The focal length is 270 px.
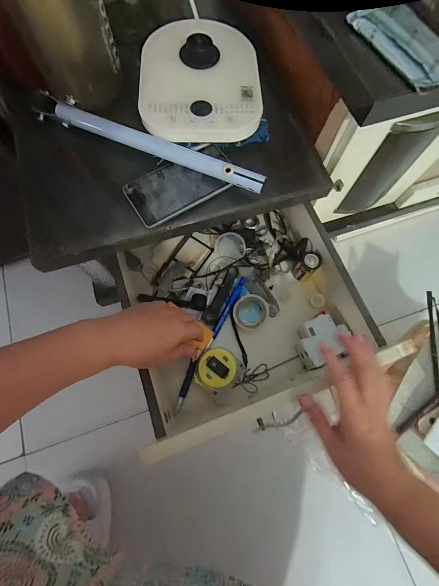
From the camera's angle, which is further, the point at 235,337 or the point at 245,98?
the point at 235,337

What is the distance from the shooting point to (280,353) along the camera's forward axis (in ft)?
1.43

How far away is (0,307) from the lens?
628 millimetres

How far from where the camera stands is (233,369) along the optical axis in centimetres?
39.8

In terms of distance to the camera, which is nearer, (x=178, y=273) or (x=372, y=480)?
(x=372, y=480)

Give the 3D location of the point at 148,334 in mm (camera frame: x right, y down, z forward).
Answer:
(-79, 46, 298)

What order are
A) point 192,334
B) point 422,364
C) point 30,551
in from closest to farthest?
point 30,551
point 192,334
point 422,364

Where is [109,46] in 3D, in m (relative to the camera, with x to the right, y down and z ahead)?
(-0.141, -0.317, 0.345)

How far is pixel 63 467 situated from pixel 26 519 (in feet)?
0.93

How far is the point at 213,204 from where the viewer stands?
1.167 ft

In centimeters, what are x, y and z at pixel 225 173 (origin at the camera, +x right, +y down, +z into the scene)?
(0.8, -14.7, 33.1)

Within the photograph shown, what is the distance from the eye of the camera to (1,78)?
39.4 centimetres

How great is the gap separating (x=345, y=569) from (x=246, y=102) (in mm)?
760

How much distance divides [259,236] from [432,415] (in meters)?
0.39

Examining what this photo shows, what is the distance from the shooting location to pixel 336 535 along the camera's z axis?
487 millimetres

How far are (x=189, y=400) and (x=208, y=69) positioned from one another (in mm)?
473

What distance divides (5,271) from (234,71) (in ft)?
2.02

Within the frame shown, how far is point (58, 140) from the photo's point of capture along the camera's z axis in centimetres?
50.2

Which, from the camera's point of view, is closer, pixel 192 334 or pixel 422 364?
pixel 192 334

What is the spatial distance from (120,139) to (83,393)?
1.675ft

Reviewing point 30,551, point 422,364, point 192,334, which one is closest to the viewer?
point 30,551

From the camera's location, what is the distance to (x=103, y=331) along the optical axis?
0.28 meters

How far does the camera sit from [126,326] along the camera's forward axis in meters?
0.29
